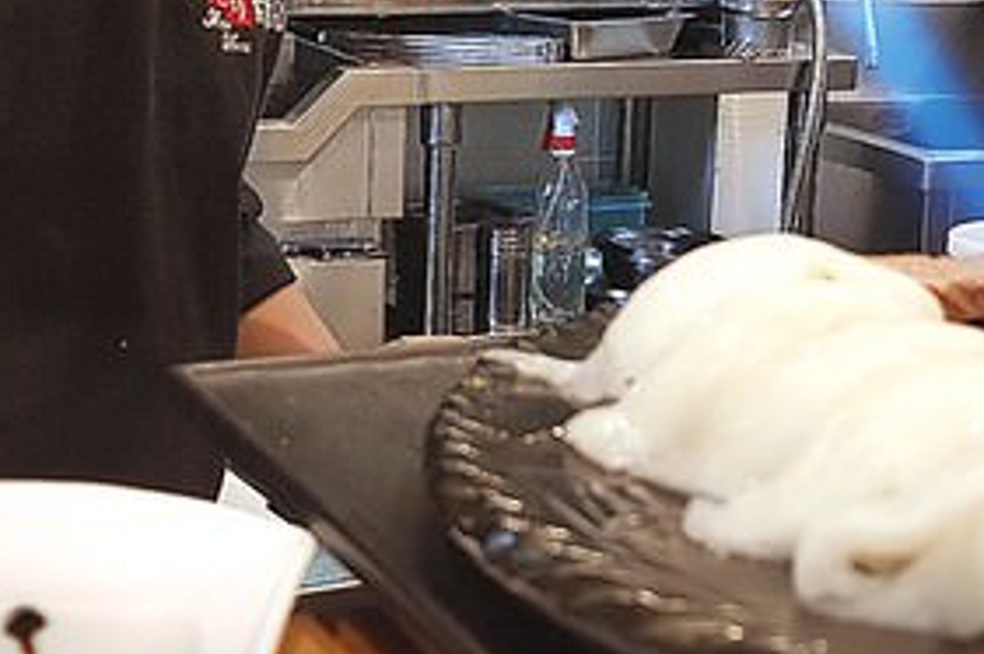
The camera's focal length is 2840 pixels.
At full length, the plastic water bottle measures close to 0.2 metres.
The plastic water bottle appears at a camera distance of 3.1 metres.
